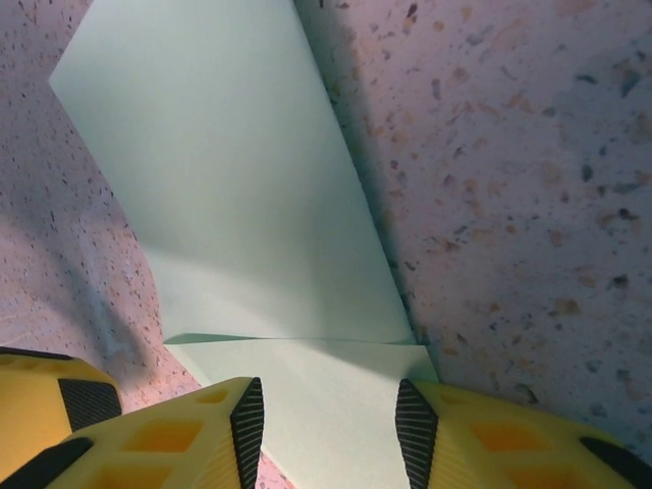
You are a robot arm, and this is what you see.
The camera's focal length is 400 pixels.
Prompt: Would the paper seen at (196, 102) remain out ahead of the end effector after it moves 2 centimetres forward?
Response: yep

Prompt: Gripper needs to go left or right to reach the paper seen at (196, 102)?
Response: Going by the photo, left.

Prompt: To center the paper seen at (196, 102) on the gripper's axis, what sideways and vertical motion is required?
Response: Go 3.7 centimetres left and 6.0 centimetres up.

